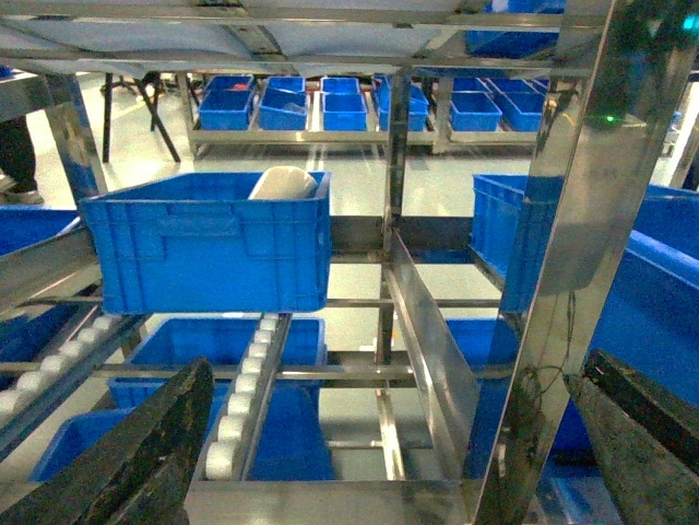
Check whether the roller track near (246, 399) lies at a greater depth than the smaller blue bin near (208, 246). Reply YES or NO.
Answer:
NO.
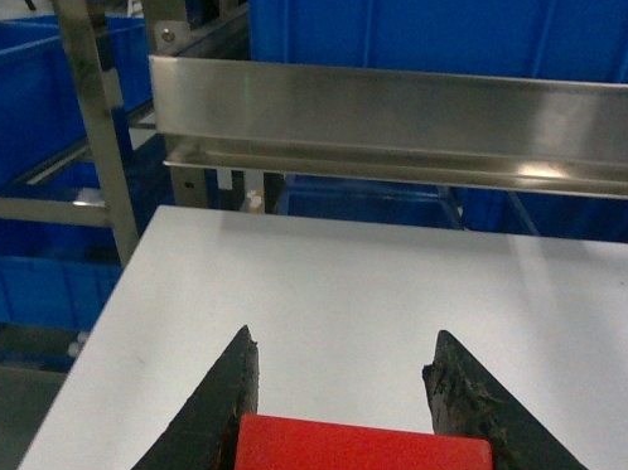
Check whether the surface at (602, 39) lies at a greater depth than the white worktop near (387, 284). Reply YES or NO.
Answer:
NO.
